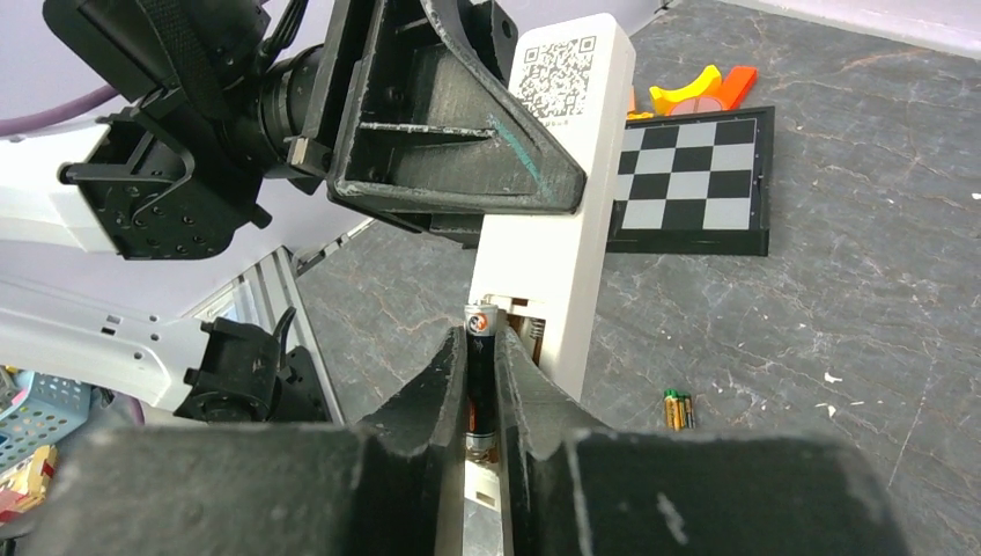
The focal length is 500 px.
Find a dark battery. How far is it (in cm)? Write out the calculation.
Location: (481, 313)
Endpoints: (481, 304), (481, 451)
Apparent size = 451 - 304 = 147 px
True size ~ 4.1 cm
Depth = focal length * true size / apparent size = 500 * 4.1 / 147 = 13.9 cm
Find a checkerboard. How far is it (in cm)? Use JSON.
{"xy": [696, 156], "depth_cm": 48.5}
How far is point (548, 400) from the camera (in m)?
0.09
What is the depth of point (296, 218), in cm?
72.2
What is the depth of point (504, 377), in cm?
10.4
